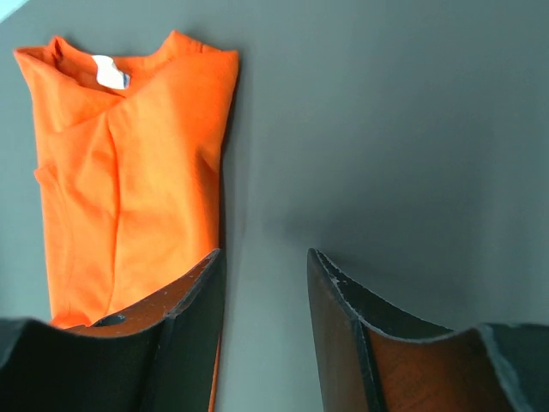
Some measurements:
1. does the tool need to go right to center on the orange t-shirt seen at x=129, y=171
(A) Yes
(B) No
(B)
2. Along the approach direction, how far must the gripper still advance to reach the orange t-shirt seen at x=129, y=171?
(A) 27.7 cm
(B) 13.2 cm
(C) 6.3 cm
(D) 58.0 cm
(C)
